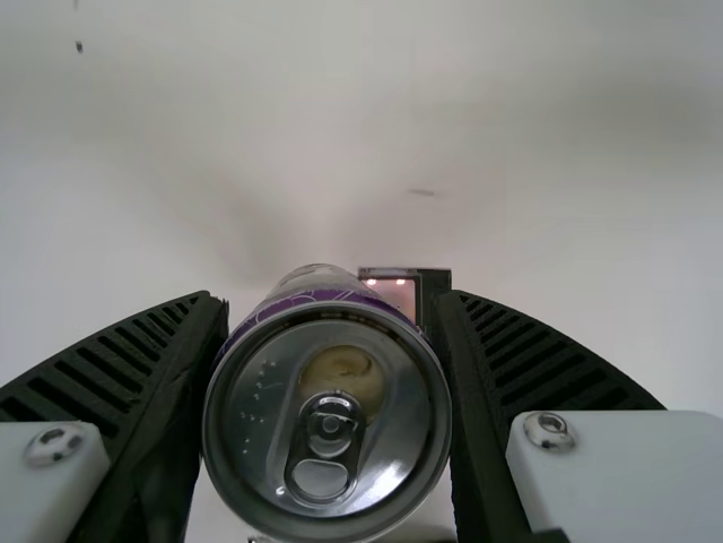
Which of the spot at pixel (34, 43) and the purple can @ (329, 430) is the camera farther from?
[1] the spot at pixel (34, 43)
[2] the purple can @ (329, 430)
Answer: [1] the spot at pixel (34, 43)
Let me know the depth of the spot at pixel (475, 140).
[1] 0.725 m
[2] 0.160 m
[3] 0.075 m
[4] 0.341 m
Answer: [4] 0.341 m
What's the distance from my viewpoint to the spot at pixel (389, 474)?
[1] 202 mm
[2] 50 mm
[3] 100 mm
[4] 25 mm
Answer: [3] 100 mm
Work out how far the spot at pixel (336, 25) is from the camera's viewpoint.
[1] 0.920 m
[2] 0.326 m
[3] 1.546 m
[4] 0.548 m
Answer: [2] 0.326 m
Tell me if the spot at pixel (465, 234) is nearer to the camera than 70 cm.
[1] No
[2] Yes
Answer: [2] Yes
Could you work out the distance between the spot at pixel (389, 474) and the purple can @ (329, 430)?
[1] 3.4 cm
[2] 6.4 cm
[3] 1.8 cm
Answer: [3] 1.8 cm
